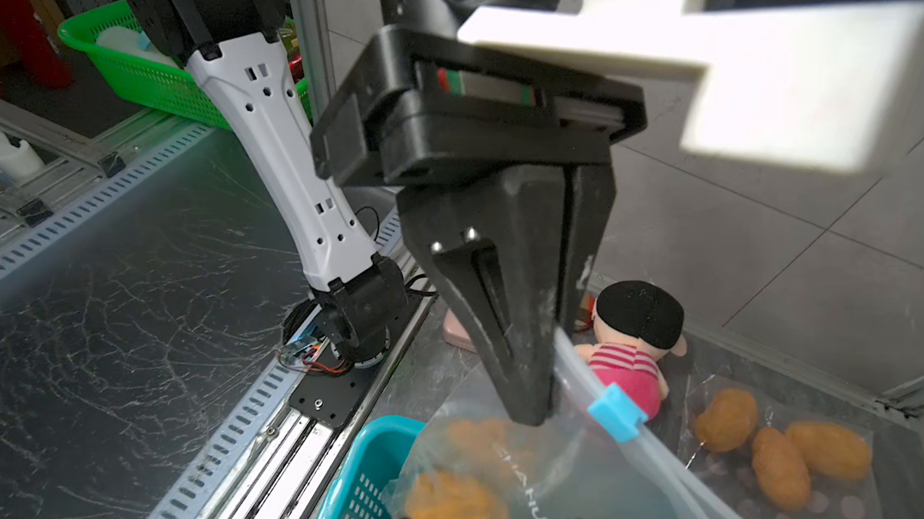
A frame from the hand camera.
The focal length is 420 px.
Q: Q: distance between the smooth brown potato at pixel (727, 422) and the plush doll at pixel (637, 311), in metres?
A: The plush doll at pixel (637, 311) lies at a distance from the smooth brown potato at pixel (727, 422) of about 0.161 metres.
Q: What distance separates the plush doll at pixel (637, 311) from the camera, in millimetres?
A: The camera is separated from the plush doll at pixel (637, 311) by 532 millimetres.
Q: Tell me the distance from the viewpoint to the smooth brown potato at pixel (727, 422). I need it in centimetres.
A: The distance between the lens and the smooth brown potato at pixel (727, 422) is 50.0 centimetres.
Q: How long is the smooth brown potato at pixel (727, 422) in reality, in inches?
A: In the real world, the longest dimension of the smooth brown potato at pixel (727, 422) is about 3.3 inches.
